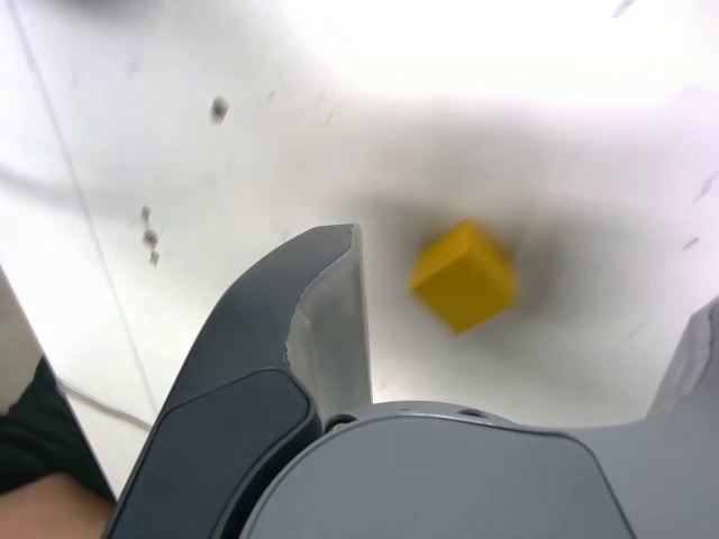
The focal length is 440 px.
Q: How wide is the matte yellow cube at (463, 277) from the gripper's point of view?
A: 0.053 meters
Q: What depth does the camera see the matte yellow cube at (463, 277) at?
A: 0.229 meters
